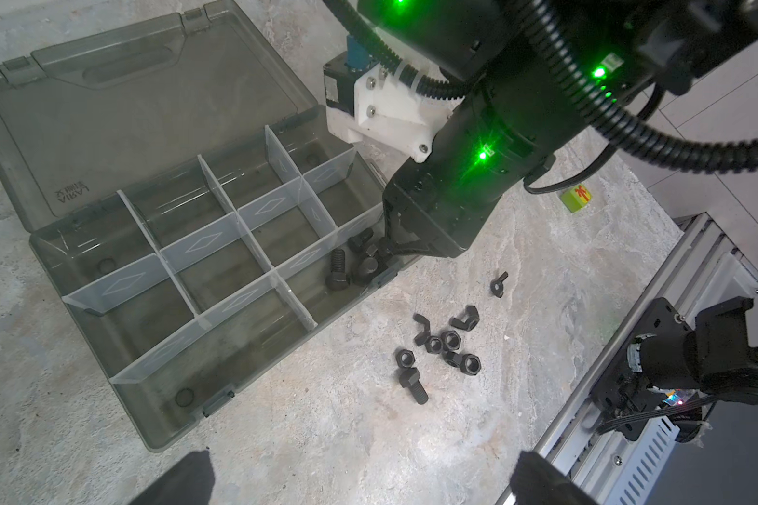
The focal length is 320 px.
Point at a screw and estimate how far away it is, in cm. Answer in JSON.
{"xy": [335, 280], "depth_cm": 34.0}
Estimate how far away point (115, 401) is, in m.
0.284
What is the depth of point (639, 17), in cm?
11.0
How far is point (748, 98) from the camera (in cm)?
45.4
